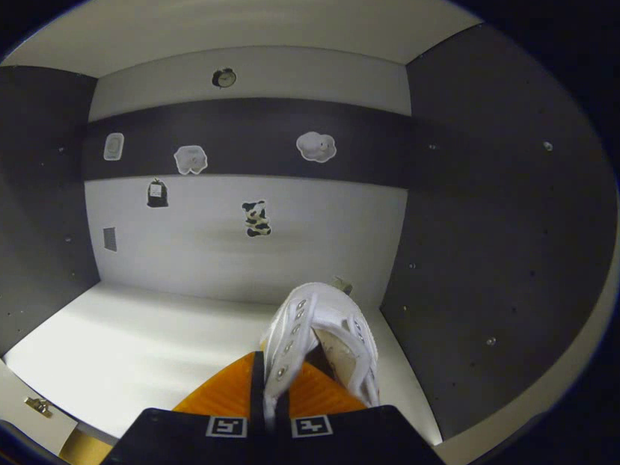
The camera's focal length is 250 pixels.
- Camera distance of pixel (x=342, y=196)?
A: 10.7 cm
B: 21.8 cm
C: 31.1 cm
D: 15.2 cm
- C
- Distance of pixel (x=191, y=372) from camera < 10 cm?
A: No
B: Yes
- A
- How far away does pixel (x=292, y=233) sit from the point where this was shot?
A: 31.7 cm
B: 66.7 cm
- A
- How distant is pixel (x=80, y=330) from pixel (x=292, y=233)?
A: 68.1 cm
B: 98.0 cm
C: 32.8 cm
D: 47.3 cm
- C
